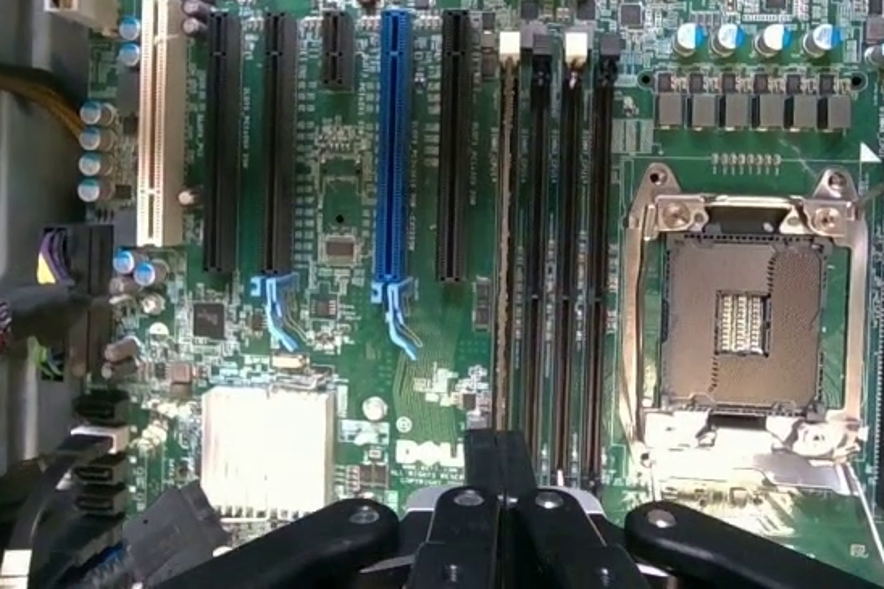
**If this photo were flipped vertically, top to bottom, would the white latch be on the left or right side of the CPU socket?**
Left.

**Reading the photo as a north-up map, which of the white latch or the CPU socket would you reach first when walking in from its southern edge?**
The CPU socket.

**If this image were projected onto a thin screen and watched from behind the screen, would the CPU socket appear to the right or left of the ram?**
Left.

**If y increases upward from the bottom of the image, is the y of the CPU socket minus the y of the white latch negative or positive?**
Negative.

